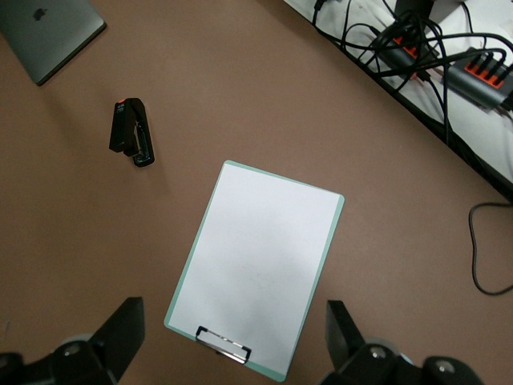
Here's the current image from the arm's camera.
Query: Set the gripper width for the clipboard: how wide is it?
[A] 22.2 cm [B] 84.2 cm [C] 43.2 cm [D] 11.4 cm
Result: A
Query: Please report the distance between the lens and the laptop.
[A] 118.7 cm [B] 71.6 cm
Result: B
Query: Distance from the laptop at pixel (47, 32) to the clipboard at pixel (256, 269)?
[A] 17.9 cm [B] 36.1 cm [C] 72.9 cm [D] 147.2 cm
Result: C
Query: Looking at this photo, what's the depth of the clipboard?
[A] 26.1 cm [B] 51.4 cm
Result: B
